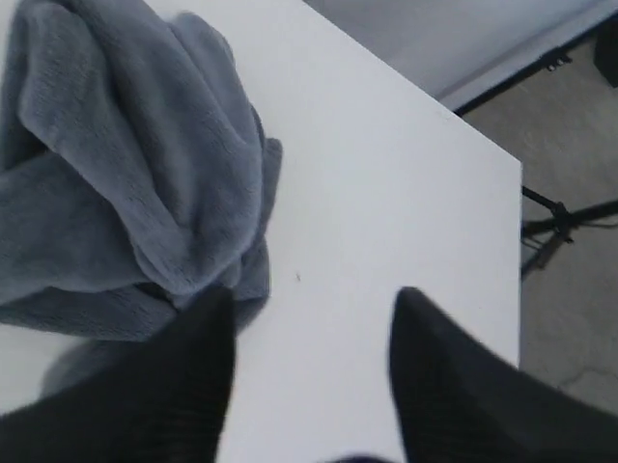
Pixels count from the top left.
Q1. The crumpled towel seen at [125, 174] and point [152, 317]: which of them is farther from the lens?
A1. point [152, 317]

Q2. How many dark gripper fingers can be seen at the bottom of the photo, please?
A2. Two gripper fingers

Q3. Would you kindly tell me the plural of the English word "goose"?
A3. Geese

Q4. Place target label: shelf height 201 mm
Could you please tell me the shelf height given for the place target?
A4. The shelf height given for the place target is 201 mm.

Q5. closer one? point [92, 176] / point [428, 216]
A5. point [92, 176]

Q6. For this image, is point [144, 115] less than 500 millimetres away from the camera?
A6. yep

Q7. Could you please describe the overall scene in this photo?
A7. A crumpled grey-blue cloth lies on the left side of a plain white surface. Two dark, blurry gripper fingers reach in from the bottom edge. Beyond the surface on the right, a grey floor and a dark, leg-like base can be seen.

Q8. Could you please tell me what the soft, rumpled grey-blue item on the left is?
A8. It looks like a crumpled cloth or towel.

